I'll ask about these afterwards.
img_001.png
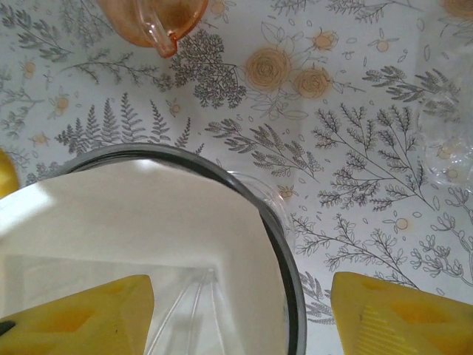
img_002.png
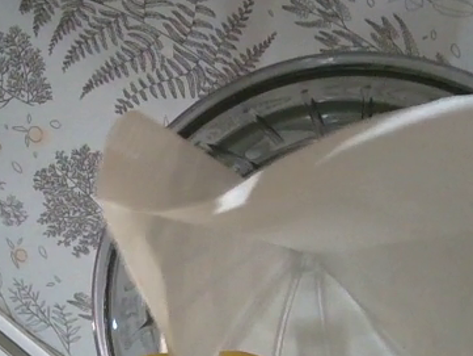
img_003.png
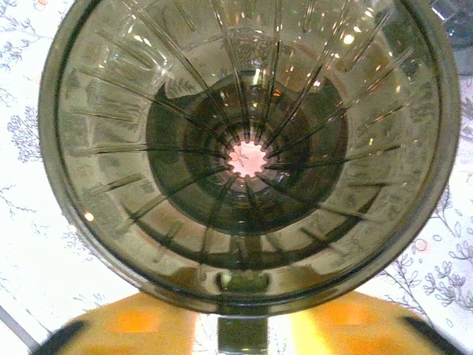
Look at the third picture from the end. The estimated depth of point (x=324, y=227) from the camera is 24.3 cm.
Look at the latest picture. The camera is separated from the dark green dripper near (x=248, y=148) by 20.3 cm.
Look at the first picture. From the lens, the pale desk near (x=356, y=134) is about 24.2 cm away.
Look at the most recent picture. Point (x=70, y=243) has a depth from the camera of 23.8 cm.
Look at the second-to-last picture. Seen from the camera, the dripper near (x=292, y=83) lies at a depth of 10.1 cm.
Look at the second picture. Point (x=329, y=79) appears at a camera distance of 10.0 cm.
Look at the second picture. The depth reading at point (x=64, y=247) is 28.9 cm.
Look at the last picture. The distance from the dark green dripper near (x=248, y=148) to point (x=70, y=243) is 16.8 cm.
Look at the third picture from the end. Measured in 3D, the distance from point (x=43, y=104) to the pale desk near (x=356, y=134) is 31.1 cm.
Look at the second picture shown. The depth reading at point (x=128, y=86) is 27.6 cm.
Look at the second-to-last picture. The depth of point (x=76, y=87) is 27.8 cm.
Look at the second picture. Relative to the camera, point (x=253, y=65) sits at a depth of 26.9 cm.
